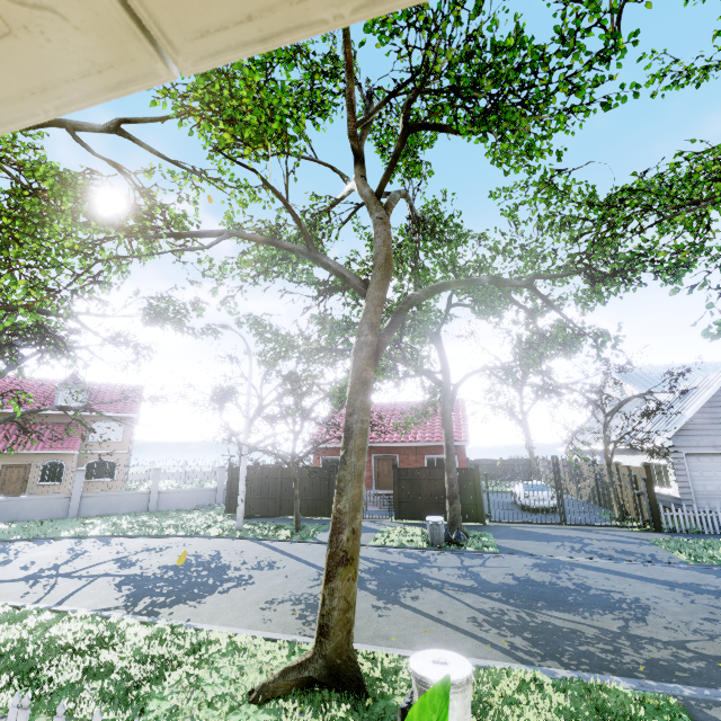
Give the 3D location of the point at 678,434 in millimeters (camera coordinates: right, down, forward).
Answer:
(14580, 3381, 16516)

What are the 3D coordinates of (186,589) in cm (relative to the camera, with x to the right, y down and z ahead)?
(-435, 572, 900)

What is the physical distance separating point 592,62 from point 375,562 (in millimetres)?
12646

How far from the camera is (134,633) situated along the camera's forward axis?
6.79 meters

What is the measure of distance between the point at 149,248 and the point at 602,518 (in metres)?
21.4

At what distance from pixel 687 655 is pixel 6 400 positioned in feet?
124

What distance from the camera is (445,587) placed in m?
8.99

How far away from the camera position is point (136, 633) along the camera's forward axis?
654 cm

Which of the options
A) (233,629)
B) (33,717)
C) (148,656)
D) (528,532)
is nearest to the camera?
(33,717)

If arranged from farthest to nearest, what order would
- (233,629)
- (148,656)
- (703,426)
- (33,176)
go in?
(703,426) > (33,176) > (233,629) > (148,656)

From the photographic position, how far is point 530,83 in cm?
674

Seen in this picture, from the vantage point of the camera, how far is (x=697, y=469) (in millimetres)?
16125

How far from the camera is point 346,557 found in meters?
5.46

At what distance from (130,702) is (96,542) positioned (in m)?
12.0

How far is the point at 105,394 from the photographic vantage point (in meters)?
31.5

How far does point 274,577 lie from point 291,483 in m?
9.02

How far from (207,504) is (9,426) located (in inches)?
660

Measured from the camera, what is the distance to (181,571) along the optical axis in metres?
10.4

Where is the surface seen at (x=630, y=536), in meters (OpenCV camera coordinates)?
(10.23, 6.69, 13.67)

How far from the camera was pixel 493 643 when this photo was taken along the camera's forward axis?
20.9 ft

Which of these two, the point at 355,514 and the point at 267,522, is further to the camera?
the point at 267,522

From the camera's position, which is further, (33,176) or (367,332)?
(33,176)

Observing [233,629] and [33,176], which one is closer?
[233,629]
